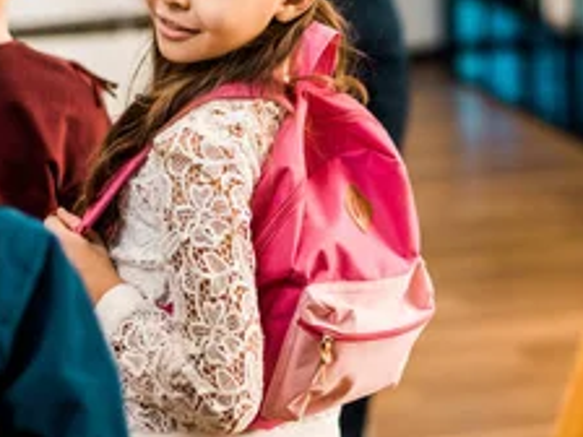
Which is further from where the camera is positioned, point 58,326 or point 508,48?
point 508,48

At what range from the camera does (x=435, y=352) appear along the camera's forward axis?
472cm

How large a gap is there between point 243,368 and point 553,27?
579 centimetres

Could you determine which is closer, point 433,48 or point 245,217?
point 245,217

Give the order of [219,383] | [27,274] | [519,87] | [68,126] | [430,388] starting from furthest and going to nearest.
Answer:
[519,87]
[430,388]
[68,126]
[219,383]
[27,274]

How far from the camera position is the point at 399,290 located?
1.93m

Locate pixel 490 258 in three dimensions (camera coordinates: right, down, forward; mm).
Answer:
(589, 119, 5537)

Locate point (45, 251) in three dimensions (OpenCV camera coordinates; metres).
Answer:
(-0.17, 0.02, 1.33)

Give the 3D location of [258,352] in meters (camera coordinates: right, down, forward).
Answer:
(-0.03, 0.13, 1.77)

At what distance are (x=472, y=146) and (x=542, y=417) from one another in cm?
290

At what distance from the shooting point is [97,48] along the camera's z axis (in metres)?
4.78

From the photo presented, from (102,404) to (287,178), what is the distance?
533mm

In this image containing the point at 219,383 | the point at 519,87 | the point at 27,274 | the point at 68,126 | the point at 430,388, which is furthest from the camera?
the point at 519,87

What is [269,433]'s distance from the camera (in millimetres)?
1911

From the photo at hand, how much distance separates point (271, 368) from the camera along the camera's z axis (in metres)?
1.86

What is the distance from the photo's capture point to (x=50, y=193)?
205 cm

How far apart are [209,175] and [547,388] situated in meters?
2.78

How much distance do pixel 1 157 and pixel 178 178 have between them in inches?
13.6

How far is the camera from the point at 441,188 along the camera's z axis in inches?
252

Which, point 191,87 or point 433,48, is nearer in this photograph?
point 191,87

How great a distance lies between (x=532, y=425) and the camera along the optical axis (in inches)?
165

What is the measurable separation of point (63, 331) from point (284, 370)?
557 mm

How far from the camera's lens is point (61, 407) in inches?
51.8
